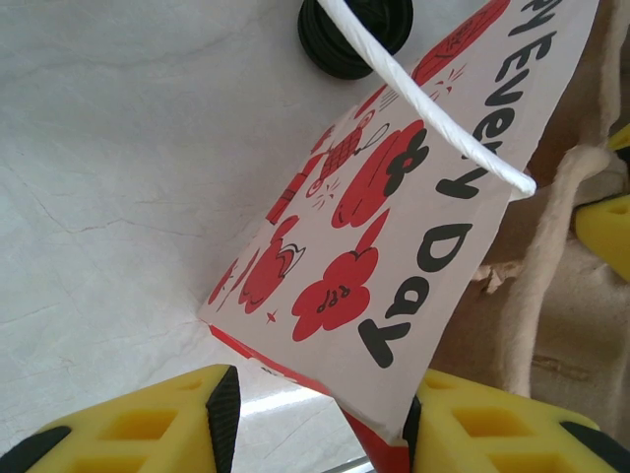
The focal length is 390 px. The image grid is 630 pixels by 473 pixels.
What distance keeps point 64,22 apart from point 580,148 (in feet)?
1.088

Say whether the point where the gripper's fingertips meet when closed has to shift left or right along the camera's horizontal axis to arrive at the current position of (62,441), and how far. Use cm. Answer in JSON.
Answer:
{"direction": "left", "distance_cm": 3.8}

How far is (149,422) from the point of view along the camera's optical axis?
7.0cm

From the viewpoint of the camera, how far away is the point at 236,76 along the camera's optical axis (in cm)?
33.1

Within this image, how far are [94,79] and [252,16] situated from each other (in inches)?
5.76

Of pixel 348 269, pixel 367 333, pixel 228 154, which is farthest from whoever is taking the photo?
pixel 228 154

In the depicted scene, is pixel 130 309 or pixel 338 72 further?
pixel 338 72

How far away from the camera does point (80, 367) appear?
26.7 cm

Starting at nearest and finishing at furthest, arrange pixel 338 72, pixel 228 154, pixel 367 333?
pixel 367 333 → pixel 228 154 → pixel 338 72

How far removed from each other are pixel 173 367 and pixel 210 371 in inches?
9.30

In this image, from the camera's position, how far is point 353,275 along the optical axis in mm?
122

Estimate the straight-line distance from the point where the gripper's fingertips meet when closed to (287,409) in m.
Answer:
0.265

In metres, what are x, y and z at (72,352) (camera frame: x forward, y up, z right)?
(0.266, -0.079, -0.165)

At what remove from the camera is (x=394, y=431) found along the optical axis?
0.071 meters

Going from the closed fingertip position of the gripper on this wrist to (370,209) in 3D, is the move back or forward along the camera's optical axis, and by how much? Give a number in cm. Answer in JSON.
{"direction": "forward", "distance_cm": 4.6}

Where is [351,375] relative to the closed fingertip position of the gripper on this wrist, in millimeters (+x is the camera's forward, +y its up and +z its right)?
(1, 2, 10)

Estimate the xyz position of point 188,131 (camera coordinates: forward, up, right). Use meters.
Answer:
(0.311, 0.086, -0.098)

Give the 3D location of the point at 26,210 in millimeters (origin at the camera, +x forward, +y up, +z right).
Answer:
(260, 19, -192)

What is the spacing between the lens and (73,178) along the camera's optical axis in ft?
0.897

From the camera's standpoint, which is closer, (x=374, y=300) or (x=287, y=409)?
(x=374, y=300)

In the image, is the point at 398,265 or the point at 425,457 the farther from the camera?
the point at 398,265

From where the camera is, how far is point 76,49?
0.916 ft

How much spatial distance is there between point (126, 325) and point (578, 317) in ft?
0.905

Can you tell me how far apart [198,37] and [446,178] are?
0.290 metres

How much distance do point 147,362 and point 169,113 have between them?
0.630 feet

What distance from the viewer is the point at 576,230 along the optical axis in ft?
0.463

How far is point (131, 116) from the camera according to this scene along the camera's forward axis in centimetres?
29.3
